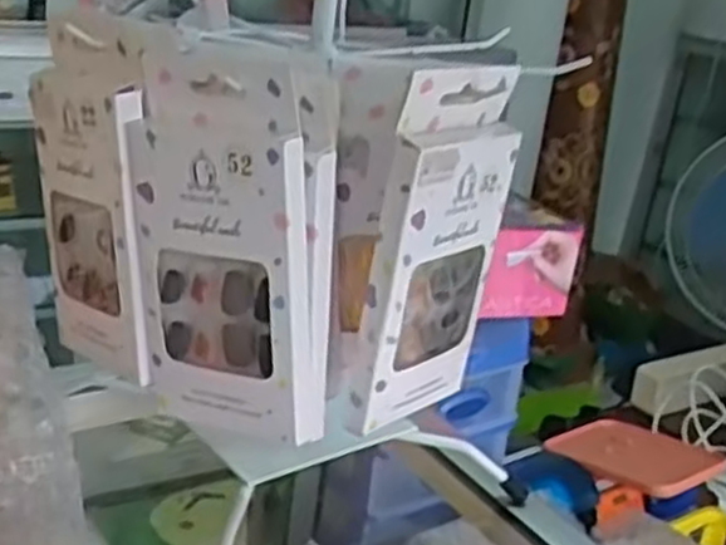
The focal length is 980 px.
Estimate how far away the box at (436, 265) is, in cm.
38.4
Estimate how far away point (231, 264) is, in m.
0.358
